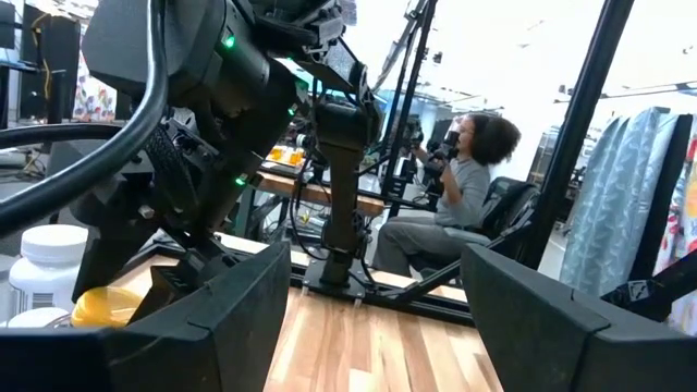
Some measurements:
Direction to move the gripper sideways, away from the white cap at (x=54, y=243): right.
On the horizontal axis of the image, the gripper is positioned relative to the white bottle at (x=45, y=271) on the right.
